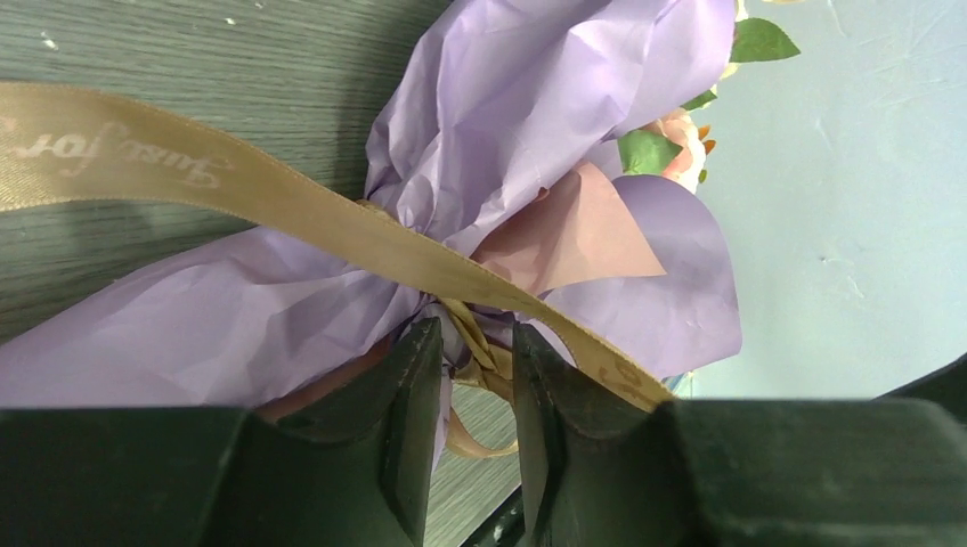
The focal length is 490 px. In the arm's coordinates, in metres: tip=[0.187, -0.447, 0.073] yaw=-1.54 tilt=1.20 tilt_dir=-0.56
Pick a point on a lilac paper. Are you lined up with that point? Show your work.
Lilac paper: pixel (538, 76)
Where the gripper would land if it went straight down: (473, 335)
Offset right in the image ≈ 0.014 m
Offset up in the image ≈ 0.081 m
Image right, in the arm's axes = (cos(yaw), sin(yaw)) = (cos(-1.54), sin(-1.54)) = (0.031, -1.000)
Image up, in the arm's axes = (-sin(yaw), cos(yaw)) = (1.000, 0.031)
Move = offset right * image right + offset up * image up = 0.014 * (0.031, -1.000) + 0.081 * (1.000, 0.031) = (0.081, -0.011) m
Target = tip + move = (0.187, -0.447) + (0.081, -0.011) = (0.268, -0.458) m
Length of the move = sqrt(0.081^2 + (-0.011)^2) = 0.082 m
Lined up (within 0.02 m)? 0.082 >= 0.02, so no
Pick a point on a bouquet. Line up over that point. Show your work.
Bouquet: pixel (531, 221)
Where the gripper would land if it went straight down: (473, 335)
Offset right in the image ≈ 0.014 m
Offset up in the image ≈ 0.035 m
Image right, in the arm's axes = (cos(yaw), sin(yaw)) = (cos(-1.54), sin(-1.54)) = (0.031, -1.000)
Image up, in the arm's axes = (-sin(yaw), cos(yaw)) = (1.000, 0.031)
Move = offset right * image right + offset up * image up = 0.014 * (0.031, -1.000) + 0.035 * (1.000, 0.031) = (0.035, -0.013) m
Target = tip + move = (0.187, -0.447) + (0.035, -0.013) = (0.222, -0.460) m
Length of the move = sqrt(0.035^2 + (-0.013)^2) = 0.037 m
Lined up already (within 0.02 m)? 0.037 >= 0.02, so no
